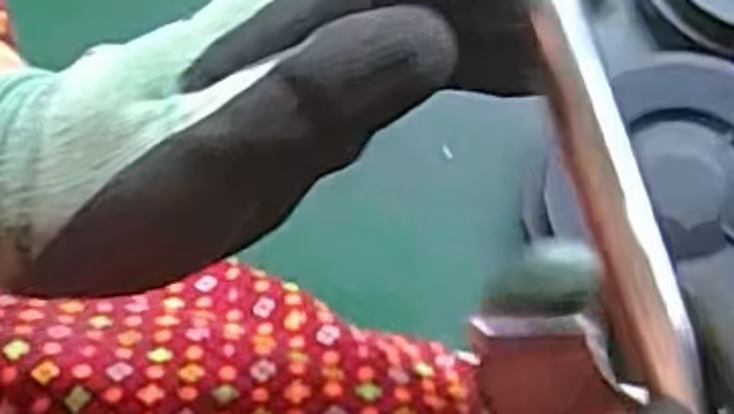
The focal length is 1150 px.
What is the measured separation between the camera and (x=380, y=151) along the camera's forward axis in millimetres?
505

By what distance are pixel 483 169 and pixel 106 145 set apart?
0.868 ft

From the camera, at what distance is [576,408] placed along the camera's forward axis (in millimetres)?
319

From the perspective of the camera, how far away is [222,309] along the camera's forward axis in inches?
16.29

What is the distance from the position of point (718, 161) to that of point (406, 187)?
13.5cm

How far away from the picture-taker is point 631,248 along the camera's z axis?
11.47 inches

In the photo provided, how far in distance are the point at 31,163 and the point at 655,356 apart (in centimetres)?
15.6

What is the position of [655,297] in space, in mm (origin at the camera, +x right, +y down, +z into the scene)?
(74, 23, 289)

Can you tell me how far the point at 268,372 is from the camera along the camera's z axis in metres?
0.372

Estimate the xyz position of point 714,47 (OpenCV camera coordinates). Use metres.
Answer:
(0.148, -0.068, 0.474)

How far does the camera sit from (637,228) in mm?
291

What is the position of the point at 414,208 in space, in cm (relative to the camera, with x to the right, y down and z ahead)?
(2.1, 0.0, 50.4)

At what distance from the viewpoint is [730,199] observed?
460 mm

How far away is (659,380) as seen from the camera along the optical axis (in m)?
0.286

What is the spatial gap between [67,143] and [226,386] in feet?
0.426

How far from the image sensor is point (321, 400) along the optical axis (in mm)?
359

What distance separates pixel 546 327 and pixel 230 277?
148 millimetres
